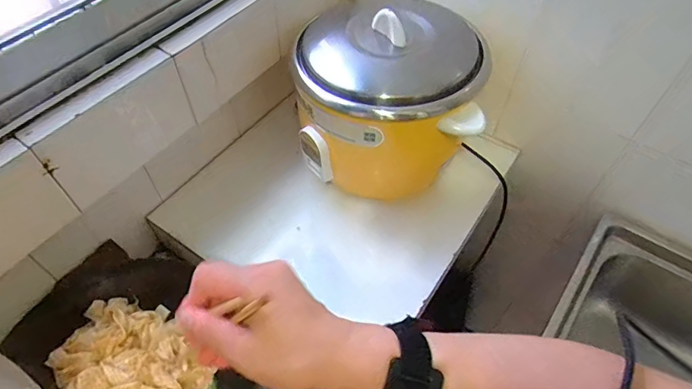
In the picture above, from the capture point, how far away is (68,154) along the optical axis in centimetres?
63.4

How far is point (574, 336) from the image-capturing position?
3.143 ft

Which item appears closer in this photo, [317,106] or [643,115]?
[317,106]

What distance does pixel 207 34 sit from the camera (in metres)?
0.60

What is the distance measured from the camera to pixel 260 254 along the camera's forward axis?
2.394 feet

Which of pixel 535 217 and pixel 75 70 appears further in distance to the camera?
pixel 535 217

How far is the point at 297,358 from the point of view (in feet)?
0.91

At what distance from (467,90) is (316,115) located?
222mm

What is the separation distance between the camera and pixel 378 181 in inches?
32.59

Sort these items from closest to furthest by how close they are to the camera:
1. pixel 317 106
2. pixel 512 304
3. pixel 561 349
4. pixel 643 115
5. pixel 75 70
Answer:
pixel 561 349, pixel 75 70, pixel 317 106, pixel 643 115, pixel 512 304

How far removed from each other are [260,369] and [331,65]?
674 millimetres

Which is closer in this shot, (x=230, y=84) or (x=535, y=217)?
(x=230, y=84)

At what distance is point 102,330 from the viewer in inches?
19.97

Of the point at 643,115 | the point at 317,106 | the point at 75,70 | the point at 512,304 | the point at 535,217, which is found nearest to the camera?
the point at 75,70

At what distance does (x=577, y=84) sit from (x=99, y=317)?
81.2cm

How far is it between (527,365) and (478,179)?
1.899 feet

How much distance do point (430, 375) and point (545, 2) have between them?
0.64 m

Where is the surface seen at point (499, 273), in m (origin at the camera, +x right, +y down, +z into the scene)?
(0.393, 0.204, 1.155)

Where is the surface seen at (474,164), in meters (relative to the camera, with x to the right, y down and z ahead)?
(0.239, -0.056, 0.835)

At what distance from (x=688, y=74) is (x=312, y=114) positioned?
57.1 centimetres

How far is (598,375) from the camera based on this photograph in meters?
0.28

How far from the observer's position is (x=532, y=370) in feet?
0.94

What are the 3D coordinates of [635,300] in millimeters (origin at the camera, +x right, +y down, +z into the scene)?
(555, 203, 872)
